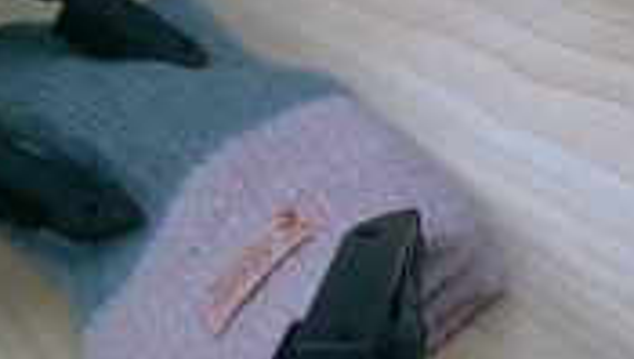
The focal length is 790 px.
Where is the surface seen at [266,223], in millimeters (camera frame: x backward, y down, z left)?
(-181, 10, 10)

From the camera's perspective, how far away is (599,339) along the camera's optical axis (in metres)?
0.167

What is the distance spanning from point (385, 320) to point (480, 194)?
12.5 cm

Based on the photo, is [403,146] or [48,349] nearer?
[403,146]

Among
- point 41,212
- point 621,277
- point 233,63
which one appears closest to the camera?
point 621,277

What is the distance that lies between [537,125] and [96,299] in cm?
11.7

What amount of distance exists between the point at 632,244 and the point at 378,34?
4.00 inches

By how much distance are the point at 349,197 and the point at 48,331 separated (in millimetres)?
93

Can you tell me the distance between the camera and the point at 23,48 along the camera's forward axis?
23.4cm

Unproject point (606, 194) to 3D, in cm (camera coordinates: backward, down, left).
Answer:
(-18.5, 0.3, -7.1)

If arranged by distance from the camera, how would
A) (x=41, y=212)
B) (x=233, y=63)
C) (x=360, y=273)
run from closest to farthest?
1. (x=360, y=273)
2. (x=41, y=212)
3. (x=233, y=63)

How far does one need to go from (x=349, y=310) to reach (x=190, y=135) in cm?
13.0

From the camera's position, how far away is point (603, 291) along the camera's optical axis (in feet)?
0.564

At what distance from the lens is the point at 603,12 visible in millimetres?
215

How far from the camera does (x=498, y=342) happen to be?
0.574ft

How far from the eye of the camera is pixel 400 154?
7.28 inches

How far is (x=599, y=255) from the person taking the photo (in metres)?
0.177

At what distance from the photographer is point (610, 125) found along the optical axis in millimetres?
195

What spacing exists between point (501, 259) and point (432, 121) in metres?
0.047

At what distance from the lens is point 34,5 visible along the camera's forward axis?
0.297 meters

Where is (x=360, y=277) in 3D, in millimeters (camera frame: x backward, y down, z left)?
(-86, 11, -5)

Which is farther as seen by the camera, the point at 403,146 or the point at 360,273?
the point at 403,146

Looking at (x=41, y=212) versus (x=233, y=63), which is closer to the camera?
(x=41, y=212)
